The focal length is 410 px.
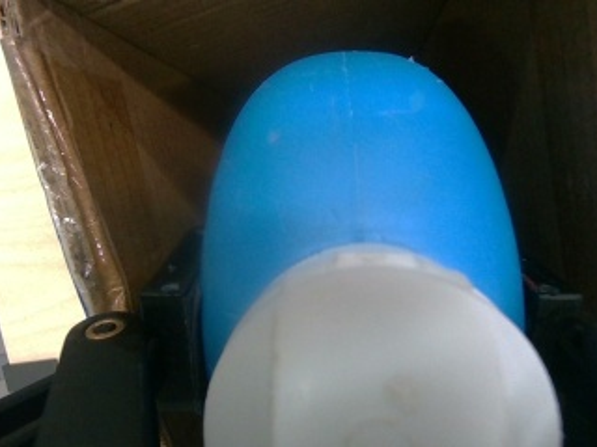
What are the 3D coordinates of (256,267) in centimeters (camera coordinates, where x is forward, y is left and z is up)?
(7.5, 0.8, -0.8)

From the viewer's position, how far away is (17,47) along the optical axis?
0.068 m

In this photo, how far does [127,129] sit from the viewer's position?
0.317 feet

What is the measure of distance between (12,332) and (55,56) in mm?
292

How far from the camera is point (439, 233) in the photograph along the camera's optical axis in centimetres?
7.4

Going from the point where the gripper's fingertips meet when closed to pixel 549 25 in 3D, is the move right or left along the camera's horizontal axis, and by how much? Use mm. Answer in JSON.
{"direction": "right", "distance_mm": 39}

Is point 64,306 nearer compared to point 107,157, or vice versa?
point 107,157

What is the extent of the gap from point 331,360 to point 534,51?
7.8 cm

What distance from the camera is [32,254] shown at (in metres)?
0.281

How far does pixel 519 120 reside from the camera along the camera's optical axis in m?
0.084

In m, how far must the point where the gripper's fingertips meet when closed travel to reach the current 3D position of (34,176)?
0.251

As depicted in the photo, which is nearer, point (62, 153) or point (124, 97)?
point (62, 153)

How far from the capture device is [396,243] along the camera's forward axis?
72 mm

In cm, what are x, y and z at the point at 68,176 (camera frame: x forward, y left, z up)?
(7.4, 4.2, 0.9)

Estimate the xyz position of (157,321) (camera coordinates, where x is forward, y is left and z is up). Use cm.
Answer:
(7.7, 2.7, -1.9)

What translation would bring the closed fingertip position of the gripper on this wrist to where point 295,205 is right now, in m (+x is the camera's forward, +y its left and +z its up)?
(-0.038, 0.011, 0.011)

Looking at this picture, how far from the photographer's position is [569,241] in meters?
0.072

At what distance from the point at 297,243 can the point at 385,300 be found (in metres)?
0.020

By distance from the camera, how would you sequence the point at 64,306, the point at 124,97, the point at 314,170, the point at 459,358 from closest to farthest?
the point at 459,358, the point at 314,170, the point at 124,97, the point at 64,306

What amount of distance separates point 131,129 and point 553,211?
0.098 m

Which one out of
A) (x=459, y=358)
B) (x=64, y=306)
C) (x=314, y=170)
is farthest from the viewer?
(x=64, y=306)

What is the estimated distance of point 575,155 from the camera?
7.8 centimetres

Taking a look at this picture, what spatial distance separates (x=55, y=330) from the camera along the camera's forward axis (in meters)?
0.287

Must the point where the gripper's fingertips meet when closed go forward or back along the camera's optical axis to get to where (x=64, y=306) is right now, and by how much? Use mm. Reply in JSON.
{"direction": "forward", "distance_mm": 170}

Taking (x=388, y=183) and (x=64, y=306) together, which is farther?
(x=64, y=306)

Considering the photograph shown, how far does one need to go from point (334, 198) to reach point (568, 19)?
53mm
